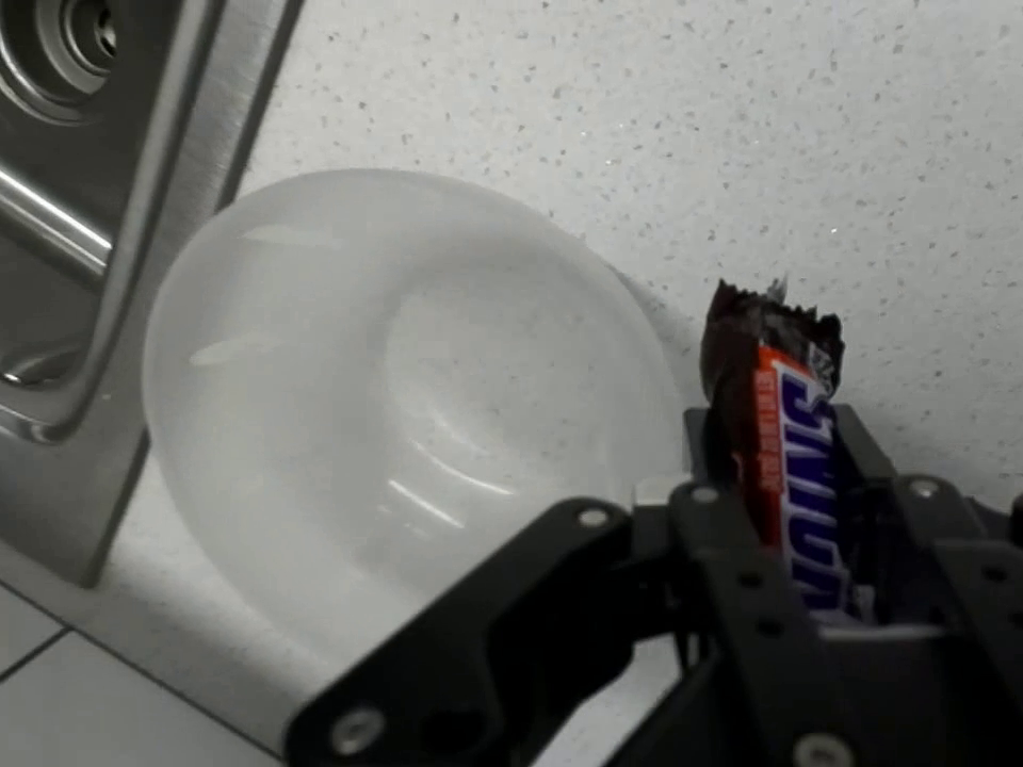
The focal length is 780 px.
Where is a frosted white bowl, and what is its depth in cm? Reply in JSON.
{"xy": [260, 427], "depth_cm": 32.7}
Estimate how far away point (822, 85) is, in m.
0.28
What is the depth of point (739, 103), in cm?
28.7
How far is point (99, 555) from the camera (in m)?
0.44
